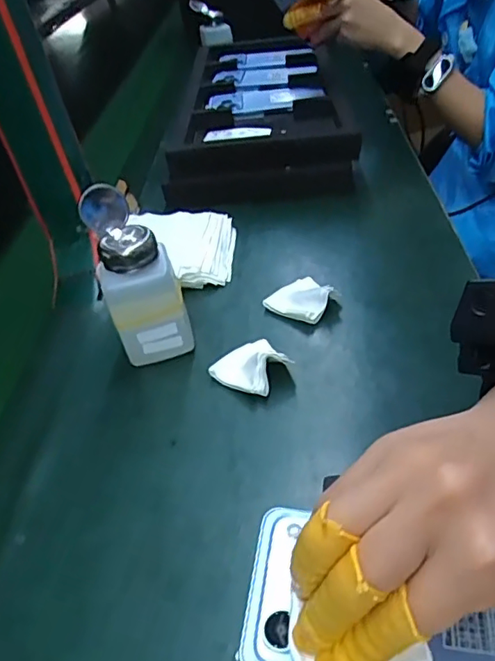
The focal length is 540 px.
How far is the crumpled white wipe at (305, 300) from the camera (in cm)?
47.8
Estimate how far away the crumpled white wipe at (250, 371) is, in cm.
41.5
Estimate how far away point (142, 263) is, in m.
0.387
